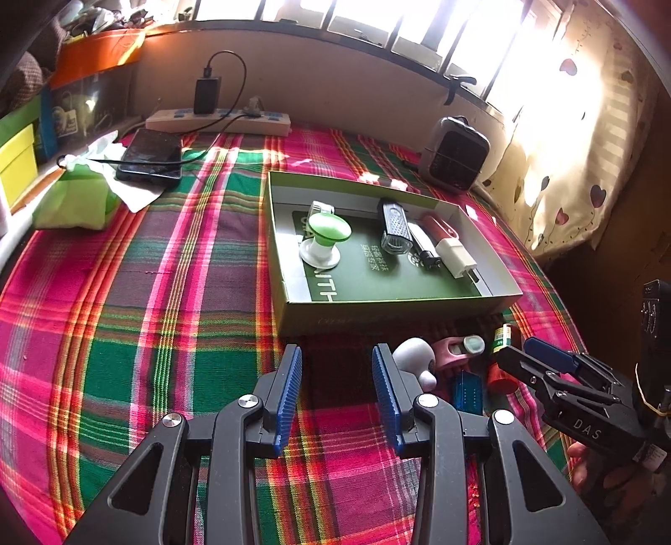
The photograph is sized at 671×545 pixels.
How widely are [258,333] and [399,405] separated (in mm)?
102

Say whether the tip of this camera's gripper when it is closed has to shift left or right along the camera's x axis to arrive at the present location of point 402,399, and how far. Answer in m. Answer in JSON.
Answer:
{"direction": "right", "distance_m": 0.023}

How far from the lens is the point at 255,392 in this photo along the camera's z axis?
0.276 feet

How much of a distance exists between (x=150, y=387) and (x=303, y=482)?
97 millimetres

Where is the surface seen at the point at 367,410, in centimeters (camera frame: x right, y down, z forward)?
(2.0, 7.5, 14.1)

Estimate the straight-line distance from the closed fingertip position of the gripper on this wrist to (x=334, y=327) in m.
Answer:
0.029

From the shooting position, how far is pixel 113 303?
0.128 meters

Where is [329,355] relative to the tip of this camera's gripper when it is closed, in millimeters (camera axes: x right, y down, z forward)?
(-3, 9, 28)

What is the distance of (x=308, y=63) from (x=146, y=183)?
41.1 cm

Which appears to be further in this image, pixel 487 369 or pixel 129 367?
pixel 487 369

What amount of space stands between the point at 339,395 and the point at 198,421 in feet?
0.296

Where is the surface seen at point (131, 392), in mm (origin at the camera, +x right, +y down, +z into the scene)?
(-113, 60, 102)

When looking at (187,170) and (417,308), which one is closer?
(417,308)

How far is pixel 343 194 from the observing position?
0.252 m

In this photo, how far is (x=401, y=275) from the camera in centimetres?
22.7

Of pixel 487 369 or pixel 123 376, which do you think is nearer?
pixel 123 376

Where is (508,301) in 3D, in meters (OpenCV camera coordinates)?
(0.175, 0.017, 0.217)

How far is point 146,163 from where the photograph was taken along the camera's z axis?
19.0cm

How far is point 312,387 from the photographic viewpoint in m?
0.141

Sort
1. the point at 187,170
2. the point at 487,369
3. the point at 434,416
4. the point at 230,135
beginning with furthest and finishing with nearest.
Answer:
the point at 230,135, the point at 187,170, the point at 487,369, the point at 434,416

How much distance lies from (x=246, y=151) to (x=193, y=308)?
0.257m

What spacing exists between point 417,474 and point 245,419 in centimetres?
11.8

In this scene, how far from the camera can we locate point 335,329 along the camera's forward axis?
0.160 meters

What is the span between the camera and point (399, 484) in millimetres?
114

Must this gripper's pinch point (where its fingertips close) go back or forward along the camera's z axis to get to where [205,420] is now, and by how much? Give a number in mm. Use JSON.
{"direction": "back", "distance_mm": 60}

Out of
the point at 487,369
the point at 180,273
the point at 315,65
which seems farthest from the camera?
the point at 315,65

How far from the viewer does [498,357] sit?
159mm
